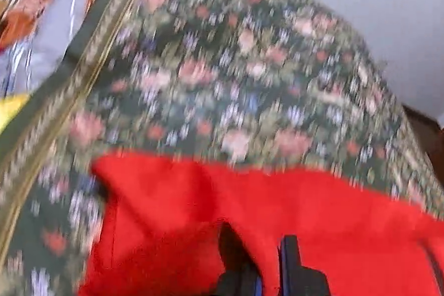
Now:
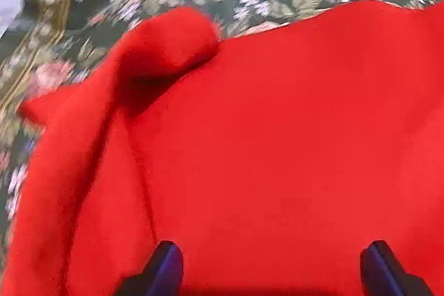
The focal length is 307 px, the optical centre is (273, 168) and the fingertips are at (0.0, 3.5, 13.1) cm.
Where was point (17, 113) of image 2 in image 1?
[67, 151]
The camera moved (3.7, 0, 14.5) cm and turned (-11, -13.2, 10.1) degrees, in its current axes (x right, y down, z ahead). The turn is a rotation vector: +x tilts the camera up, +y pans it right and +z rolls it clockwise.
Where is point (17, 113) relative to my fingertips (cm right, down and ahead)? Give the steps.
Same point in image 1: (67, 151)
Lens distortion: too large to triangulate
Depth by eye ≈ 17.0 cm
Right of the camera ≈ -19.5 cm
Down from the camera ≈ -4.2 cm
From the fingertips = (right, down, depth) − fingertips = (-19.5, -4.2, 17.0) − (0.0, 3.5, 13.1) = (-19.5, -7.7, 3.9) cm
Between the fingers? no
